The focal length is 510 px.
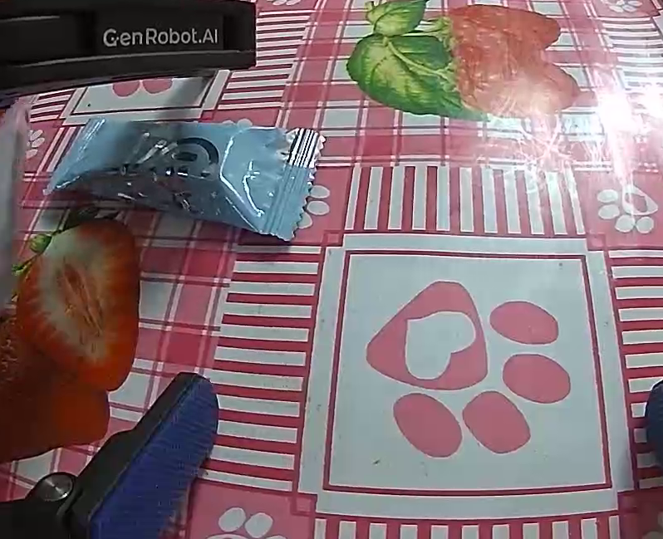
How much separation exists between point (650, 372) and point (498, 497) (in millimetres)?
48

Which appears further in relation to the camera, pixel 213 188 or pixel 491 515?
pixel 213 188

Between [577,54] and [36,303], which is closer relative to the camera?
[36,303]

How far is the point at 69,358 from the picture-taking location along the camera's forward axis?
0.133m

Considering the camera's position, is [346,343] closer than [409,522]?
No

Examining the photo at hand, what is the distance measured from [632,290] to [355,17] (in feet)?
0.507

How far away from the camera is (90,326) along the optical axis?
13.7cm

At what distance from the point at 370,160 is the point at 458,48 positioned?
65 millimetres

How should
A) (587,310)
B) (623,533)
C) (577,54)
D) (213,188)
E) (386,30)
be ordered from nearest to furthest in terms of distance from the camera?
(623,533), (587,310), (213,188), (577,54), (386,30)

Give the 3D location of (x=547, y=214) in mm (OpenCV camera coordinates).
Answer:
(59, -15, 133)

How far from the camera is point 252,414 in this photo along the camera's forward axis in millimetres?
118

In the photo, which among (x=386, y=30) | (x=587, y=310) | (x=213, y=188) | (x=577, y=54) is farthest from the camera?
(x=386, y=30)

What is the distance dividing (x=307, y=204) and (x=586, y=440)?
98mm

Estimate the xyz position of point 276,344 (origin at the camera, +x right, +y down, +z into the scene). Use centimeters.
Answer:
(-1.4, 1.9, 12.7)

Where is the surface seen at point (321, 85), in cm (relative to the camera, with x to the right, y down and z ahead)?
(-0.5, -6.5, 17.5)

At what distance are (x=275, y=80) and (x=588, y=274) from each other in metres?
0.128

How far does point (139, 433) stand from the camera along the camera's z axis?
0.091 metres

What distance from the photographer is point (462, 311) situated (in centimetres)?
12.3

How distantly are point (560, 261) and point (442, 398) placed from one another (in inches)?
1.91

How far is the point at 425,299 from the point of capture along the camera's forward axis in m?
0.126

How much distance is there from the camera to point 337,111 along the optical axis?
6.56 inches

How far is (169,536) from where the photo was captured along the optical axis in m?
0.105

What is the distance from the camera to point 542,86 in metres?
0.160
